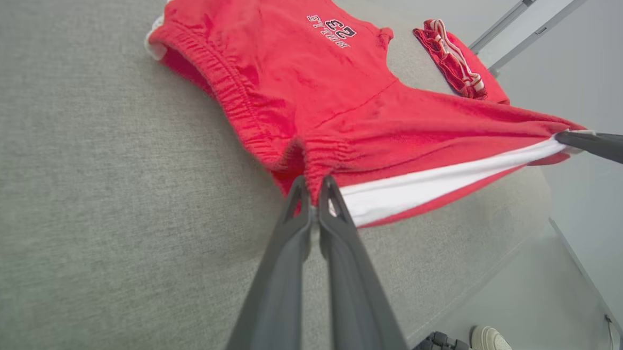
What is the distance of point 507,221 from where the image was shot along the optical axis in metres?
0.326

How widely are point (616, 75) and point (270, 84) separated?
1.429m

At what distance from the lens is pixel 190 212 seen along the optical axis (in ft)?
0.550

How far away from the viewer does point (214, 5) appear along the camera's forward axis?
7.50 inches

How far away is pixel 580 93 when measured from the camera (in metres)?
1.005

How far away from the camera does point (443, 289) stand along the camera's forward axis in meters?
0.238

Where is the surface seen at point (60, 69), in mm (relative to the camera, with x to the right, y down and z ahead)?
(-161, -67, 164)

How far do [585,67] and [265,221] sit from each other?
147.2cm

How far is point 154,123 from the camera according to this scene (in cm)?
17.6

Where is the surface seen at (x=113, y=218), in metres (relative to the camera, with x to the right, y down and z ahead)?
(-0.110, 0.024, 0.149)

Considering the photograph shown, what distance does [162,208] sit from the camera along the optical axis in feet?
0.530

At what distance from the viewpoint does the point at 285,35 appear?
250 mm

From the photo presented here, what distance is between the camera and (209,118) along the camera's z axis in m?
0.195

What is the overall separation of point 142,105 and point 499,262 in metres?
0.373

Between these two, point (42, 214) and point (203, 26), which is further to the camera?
point (203, 26)

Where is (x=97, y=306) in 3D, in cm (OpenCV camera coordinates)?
(-10.8, 6.7, 13.6)

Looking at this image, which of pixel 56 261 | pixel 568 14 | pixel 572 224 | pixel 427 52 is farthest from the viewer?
pixel 572 224

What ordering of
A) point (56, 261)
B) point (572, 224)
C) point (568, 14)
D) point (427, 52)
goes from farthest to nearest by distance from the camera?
point (572, 224)
point (568, 14)
point (427, 52)
point (56, 261)

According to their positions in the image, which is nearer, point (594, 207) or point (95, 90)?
point (95, 90)

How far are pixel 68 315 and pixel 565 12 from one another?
156.1 centimetres

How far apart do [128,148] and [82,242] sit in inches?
2.26

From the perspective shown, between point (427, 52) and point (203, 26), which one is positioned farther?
point (427, 52)

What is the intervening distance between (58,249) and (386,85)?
0.960 feet
